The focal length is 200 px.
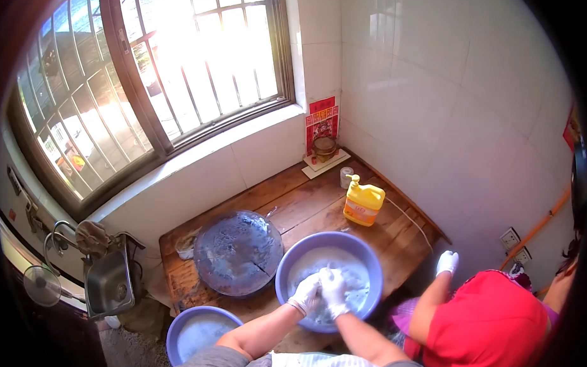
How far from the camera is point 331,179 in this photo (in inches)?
40.94

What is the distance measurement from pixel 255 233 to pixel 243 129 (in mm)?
473

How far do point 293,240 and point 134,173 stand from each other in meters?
0.816

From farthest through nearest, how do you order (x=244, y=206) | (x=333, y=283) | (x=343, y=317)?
(x=244, y=206) > (x=333, y=283) > (x=343, y=317)

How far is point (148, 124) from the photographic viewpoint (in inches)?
24.50

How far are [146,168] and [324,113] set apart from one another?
952 millimetres

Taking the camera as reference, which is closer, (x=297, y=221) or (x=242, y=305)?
(x=242, y=305)

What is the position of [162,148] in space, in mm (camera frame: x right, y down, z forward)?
(-601, -165, 736)

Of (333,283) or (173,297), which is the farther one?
(173,297)

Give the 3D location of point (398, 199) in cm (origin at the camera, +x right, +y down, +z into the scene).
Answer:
(52.6, 7.8, 87.7)

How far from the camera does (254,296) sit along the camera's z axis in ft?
2.127

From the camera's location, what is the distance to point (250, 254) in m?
0.716

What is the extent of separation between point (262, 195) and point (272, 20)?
0.901 metres

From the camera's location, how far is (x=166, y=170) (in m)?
0.732

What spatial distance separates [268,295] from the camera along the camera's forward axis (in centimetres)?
64.4

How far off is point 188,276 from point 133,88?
2.738ft

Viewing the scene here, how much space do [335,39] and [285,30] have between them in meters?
0.231

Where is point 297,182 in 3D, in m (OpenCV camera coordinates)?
(0.023, -0.008, 1.037)

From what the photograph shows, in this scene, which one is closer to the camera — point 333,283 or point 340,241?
point 333,283

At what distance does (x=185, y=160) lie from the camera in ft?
2.516

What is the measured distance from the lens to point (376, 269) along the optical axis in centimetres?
56.9

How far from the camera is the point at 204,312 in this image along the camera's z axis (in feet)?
1.607

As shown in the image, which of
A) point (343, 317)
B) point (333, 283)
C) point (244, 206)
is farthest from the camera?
point (244, 206)
